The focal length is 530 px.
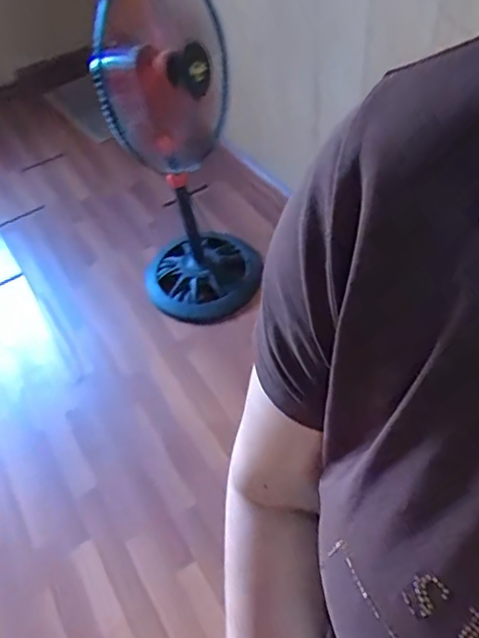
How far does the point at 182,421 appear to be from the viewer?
1.45 meters

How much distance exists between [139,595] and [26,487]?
0.42 m

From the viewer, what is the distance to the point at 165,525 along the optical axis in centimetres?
125.8

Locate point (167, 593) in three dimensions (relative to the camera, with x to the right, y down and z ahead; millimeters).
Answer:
(-161, 615, 1200)

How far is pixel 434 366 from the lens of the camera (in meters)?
0.20

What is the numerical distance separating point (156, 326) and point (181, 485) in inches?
19.89

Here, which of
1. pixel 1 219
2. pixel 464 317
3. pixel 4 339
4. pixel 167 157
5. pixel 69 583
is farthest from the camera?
pixel 1 219

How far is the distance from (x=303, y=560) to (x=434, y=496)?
0.19 meters

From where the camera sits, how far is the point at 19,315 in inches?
65.70

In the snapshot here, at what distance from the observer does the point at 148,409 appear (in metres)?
1.47

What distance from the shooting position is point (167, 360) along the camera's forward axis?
5.156ft

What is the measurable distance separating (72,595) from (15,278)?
1.03m

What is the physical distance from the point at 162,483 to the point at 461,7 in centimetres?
121.4

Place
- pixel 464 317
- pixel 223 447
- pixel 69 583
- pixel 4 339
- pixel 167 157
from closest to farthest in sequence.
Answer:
pixel 464 317, pixel 69 583, pixel 167 157, pixel 223 447, pixel 4 339

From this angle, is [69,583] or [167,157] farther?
[167,157]

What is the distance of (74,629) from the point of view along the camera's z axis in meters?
1.11

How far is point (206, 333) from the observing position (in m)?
1.64

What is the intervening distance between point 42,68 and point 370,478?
2493mm

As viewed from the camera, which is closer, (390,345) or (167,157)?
(390,345)

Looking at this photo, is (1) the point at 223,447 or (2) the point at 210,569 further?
(1) the point at 223,447

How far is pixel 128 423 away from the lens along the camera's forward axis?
1.44m

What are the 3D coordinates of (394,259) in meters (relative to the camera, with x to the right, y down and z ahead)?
(0.057, -0.022, 0.195)

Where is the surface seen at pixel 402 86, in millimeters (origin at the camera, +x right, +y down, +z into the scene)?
(63, -89, 206)
